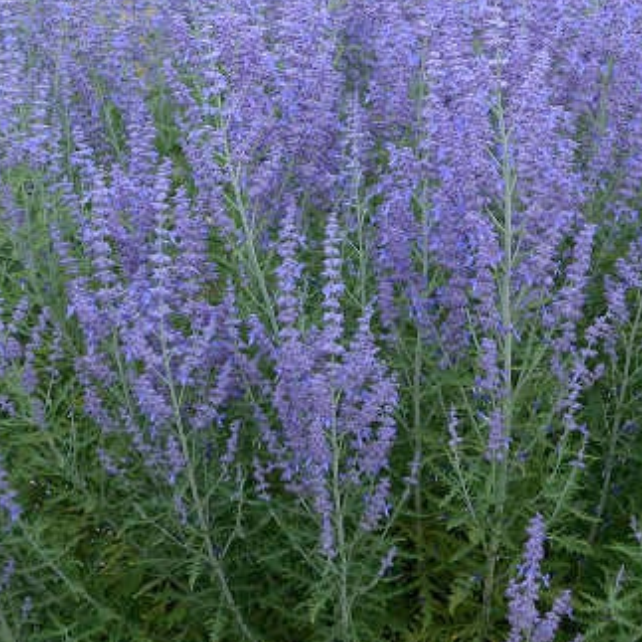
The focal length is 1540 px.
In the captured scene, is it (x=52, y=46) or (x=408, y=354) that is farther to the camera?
(x=52, y=46)

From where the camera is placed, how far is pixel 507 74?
2858 millimetres

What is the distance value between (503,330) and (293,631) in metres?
0.91

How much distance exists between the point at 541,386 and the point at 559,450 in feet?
0.59

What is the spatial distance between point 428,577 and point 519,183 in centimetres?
100

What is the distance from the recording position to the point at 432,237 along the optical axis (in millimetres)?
2975

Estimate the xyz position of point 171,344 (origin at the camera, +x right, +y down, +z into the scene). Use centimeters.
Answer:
(-29, 5, 310)

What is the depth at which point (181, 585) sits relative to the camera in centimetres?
306

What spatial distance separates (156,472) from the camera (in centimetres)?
292

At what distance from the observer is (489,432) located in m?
2.86

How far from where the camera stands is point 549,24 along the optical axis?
315cm

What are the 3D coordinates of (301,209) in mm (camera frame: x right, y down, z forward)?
(-41, -228, 3170)

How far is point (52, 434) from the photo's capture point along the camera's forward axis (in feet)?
9.68

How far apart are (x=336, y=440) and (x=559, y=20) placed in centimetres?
103

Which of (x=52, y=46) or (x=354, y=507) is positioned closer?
(x=354, y=507)

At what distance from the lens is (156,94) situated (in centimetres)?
382

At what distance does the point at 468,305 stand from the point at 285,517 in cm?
57

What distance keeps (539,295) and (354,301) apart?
1.25 feet

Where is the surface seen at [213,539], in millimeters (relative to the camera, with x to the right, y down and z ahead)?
(-211, 432, 3115)

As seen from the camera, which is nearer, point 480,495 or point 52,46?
point 480,495

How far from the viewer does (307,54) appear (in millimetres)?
3075
